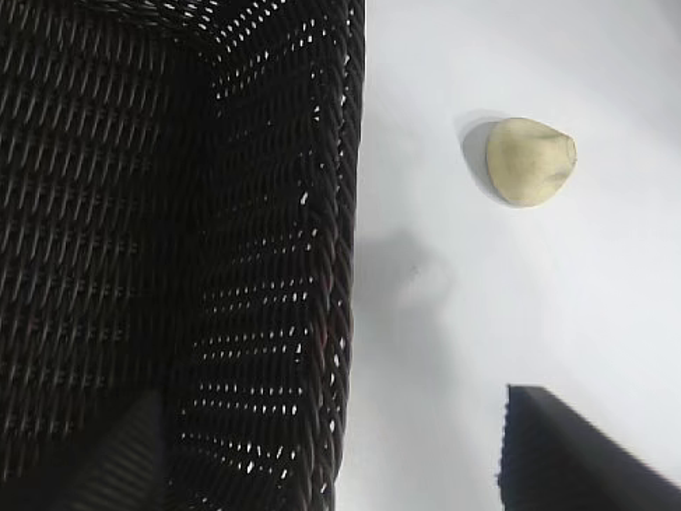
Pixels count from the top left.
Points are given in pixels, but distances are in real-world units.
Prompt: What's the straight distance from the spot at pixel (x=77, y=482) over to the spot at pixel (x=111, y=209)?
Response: 29.6 cm.

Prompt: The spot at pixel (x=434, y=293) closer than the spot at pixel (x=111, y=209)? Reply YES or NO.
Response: NO.

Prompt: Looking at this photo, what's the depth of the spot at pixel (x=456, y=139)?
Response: 51.6 cm.

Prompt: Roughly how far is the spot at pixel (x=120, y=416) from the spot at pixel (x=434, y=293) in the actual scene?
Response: 37.5 cm.

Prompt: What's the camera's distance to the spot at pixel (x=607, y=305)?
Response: 54.9 cm.

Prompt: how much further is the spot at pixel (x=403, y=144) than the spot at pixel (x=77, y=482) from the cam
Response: 40.3 cm.

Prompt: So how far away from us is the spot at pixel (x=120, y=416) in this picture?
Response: 10.4 cm.

